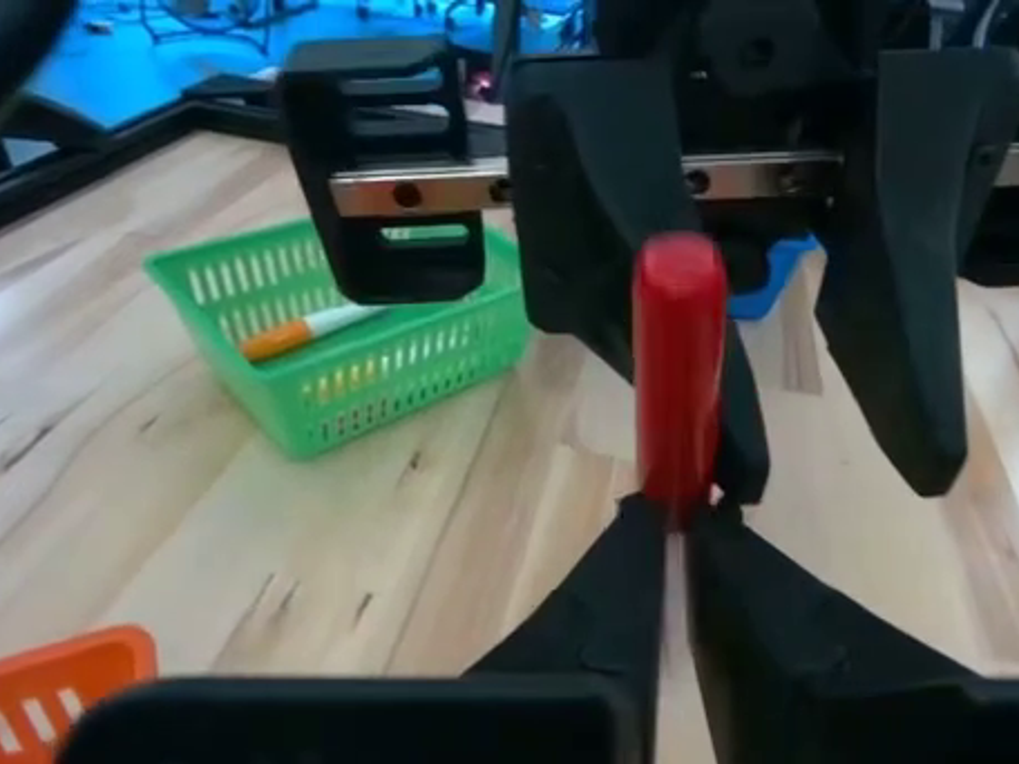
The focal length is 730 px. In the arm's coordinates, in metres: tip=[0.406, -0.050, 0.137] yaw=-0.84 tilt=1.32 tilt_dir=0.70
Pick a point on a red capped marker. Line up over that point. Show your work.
Red capped marker: pixel (678, 369)
Where the gripper would land: (677, 535)
Error right in the image ≈ -0.005 m
Error up in the image ≈ -0.007 m (measured in the arm's xy plane; from this camera angle, the point appears above the landing spot)
Image right, in the arm's axes = (cos(yaw), sin(yaw)) = (cos(-0.84), sin(-0.84)) = (0.667, -0.745)
Image up, in the arm's axes = (-sin(yaw), cos(yaw)) = (0.745, 0.667)
Move = error right × image right + error up × image up = -0.005 × (0.667, -0.745) + (-0.007) × (0.745, 0.667) = (-0.009, -0.001) m
Target = tip + move = (0.406, -0.050) + (-0.009, -0.001) = (0.397, -0.051) m
Distance to move = √((-0.009)² + (-0.001)²) = 0.009 m
Lined up before moving (within 0.02 m)? 0.009 < 0.02, so yes
